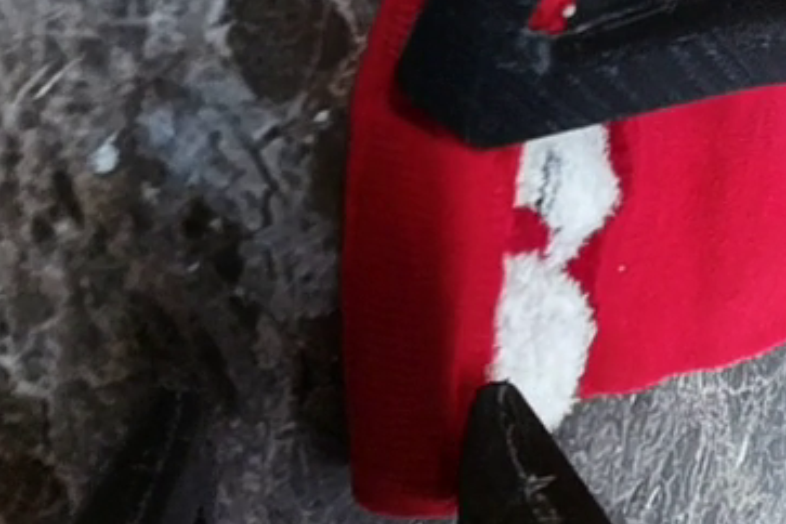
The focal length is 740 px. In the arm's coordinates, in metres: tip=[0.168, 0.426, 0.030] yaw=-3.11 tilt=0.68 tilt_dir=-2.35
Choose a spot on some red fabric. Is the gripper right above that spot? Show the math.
Red fabric: at (767, 200)
Where the gripper would land: (269, 362)
Error right in the image ~ 0.111 m
Error up in the image ~ 0.010 m
Image right, in the arm's axes = (cos(yaw), sin(yaw)) = (cos(-3.11), sin(-3.11)) = (-1.000, -0.032)
Image up, in the arm's axes = (-sin(yaw), cos(yaw)) = (0.032, -1.000)
Move = error right * image right + error up * image up = 0.111 * (-1.000, -0.032) + 0.010 * (0.032, -1.000) = (-0.111, -0.014) m
New position = tip + move = (0.168, 0.426) + (-0.111, -0.014) = (0.057, 0.412) m
Length of the move = sqrt((-0.111)**2 + (-0.014)**2) = 0.112 m
Lined up (within 0.02 m)? 0.112 >= 0.02, so no
